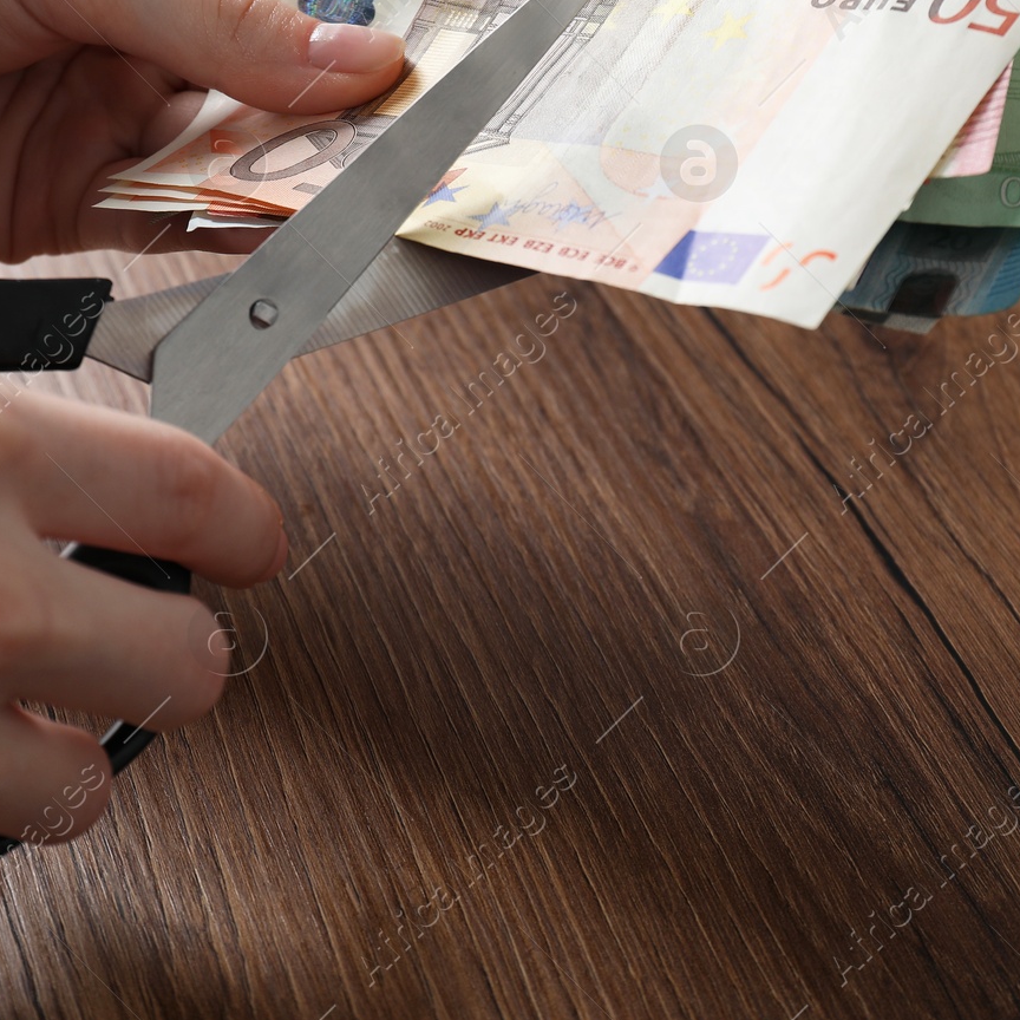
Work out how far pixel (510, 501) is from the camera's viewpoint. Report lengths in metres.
It's roughly 0.202 m from the lens.
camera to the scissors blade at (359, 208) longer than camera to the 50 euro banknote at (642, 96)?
No.
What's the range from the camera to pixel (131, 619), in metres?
It's about 0.150 m away.
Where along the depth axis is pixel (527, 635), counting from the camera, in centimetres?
Around 18.8 cm.
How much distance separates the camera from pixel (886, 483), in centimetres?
About 20.2 cm from the camera.
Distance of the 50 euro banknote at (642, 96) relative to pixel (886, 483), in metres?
0.074 m or so.
